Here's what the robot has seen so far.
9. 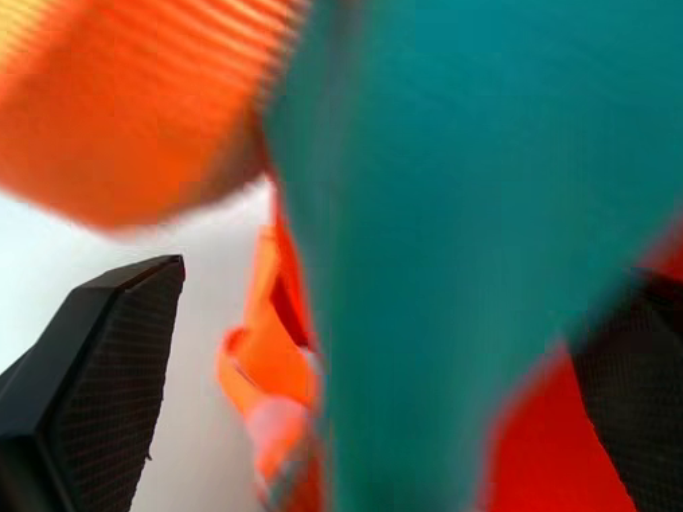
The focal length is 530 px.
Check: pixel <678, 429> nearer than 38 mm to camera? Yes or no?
no
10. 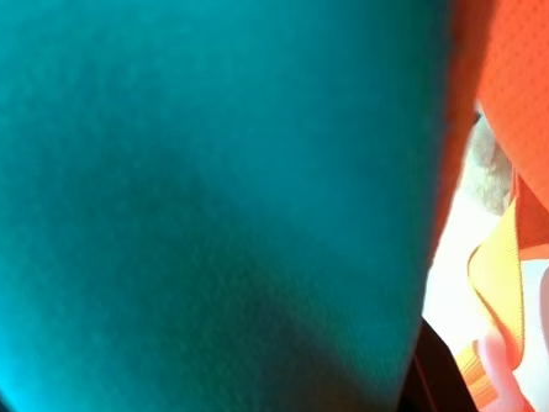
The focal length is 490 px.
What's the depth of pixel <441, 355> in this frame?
69 mm
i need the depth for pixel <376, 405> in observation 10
62 mm
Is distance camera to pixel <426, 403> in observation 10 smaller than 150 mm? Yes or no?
yes
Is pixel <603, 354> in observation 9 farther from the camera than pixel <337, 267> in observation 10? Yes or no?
yes
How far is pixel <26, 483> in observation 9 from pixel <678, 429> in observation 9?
81 mm
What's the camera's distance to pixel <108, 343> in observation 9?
68 mm
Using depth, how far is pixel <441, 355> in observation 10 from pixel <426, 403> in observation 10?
9 mm
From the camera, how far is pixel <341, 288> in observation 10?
58 mm
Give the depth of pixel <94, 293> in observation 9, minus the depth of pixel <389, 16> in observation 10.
21 mm
